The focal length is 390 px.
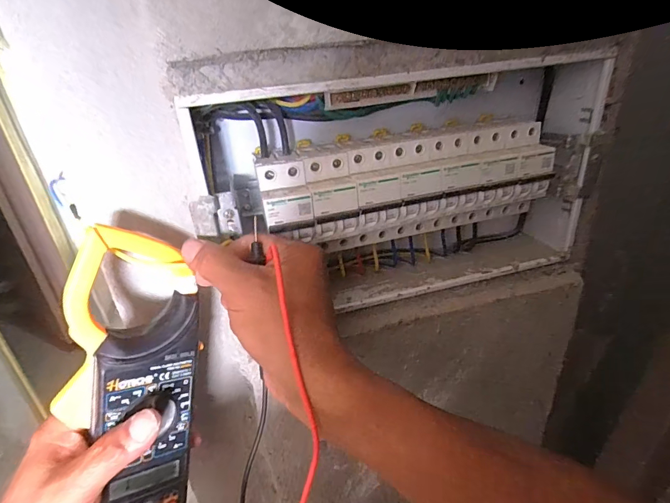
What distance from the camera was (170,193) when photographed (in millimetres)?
291

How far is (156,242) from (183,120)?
0.107 metres

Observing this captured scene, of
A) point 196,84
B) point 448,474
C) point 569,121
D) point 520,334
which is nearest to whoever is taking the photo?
point 448,474

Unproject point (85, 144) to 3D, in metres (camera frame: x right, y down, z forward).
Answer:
(-0.168, -0.072, 0.261)

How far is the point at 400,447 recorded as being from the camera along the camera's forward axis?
0.220 metres

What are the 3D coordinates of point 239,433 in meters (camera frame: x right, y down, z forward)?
(-0.101, 0.192, 0.409)

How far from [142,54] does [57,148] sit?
86 mm

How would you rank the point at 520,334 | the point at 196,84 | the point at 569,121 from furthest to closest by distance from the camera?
the point at 520,334, the point at 569,121, the point at 196,84

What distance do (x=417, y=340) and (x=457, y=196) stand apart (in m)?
0.139

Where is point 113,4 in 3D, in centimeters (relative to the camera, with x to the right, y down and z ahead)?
(-13.3, -14.8, 23.2)

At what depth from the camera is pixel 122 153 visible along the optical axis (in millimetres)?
269

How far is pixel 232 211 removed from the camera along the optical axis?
0.287 meters

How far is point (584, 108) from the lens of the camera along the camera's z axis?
0.351m

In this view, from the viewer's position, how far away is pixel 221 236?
11.54 inches

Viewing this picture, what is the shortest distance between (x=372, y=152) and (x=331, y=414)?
19.8 centimetres

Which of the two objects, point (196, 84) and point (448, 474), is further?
point (196, 84)

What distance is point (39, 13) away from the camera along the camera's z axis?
0.740ft

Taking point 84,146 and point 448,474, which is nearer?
point 448,474

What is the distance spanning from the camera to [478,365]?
406mm

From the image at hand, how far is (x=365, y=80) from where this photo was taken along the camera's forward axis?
10.50 inches

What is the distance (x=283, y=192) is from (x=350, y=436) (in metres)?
0.174

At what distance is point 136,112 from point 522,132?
1.019ft

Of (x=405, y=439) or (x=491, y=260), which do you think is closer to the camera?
(x=405, y=439)
